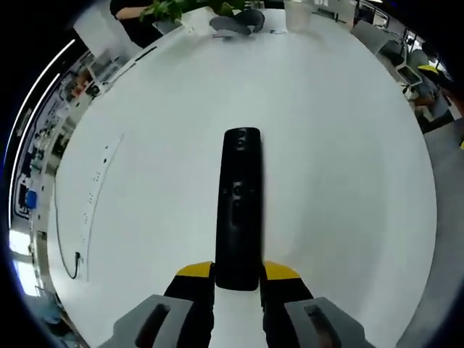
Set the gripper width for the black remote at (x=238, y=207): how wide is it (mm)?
roughly 37mm
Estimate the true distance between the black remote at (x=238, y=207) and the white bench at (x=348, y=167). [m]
I'd say 0.125m.
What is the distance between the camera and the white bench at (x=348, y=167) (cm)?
The camera is 13.5cm from the white bench at (x=348, y=167).
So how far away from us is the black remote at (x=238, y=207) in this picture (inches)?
Depth: 4.7in.
